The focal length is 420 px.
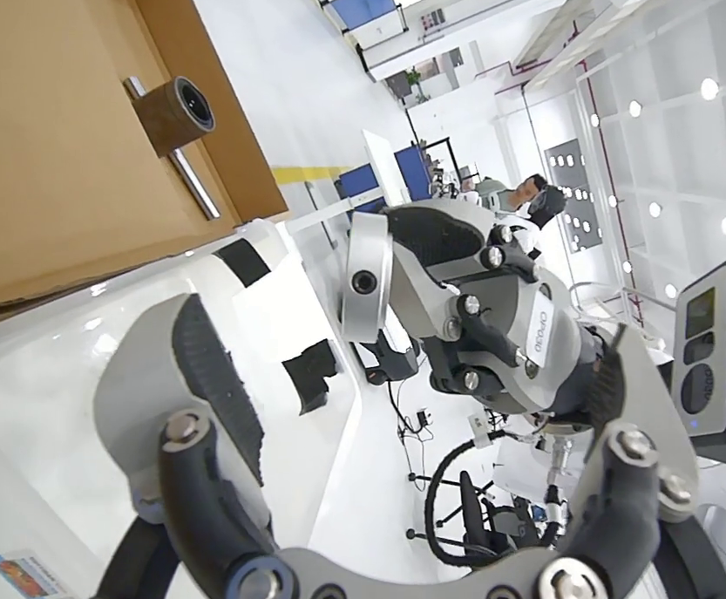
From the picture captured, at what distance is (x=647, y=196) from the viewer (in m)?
5.302

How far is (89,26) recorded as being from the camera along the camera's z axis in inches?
11.91

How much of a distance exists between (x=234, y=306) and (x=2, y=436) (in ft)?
0.853

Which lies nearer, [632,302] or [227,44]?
[227,44]

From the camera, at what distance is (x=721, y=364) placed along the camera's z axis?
120 mm

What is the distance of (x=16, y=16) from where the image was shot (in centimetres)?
24.9

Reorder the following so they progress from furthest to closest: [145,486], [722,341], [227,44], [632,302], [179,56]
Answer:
[632,302] > [227,44] > [179,56] > [722,341] > [145,486]

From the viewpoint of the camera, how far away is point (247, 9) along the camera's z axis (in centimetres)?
285.4

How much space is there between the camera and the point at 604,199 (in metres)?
6.097

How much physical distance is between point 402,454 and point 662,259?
5.058m

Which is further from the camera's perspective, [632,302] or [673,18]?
[632,302]

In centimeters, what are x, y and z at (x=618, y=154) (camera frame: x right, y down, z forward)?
(376.7, -216.1, 578.4)

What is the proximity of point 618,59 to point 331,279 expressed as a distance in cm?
545.8

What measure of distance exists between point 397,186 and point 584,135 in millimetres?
5169

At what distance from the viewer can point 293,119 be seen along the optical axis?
3.022m

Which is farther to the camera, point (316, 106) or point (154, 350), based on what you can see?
point (316, 106)

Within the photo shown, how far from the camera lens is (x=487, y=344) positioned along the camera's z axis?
172 millimetres

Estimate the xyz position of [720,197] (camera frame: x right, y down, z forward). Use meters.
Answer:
(3.939, -1.148, 4.112)

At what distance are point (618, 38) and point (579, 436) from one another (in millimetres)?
7003

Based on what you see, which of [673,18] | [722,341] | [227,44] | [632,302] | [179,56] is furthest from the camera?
[632,302]

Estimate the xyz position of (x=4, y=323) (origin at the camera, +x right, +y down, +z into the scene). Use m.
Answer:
(-0.129, 0.009, 0.160)

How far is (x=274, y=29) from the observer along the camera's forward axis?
10.635 feet

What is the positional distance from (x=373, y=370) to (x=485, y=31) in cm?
495.2
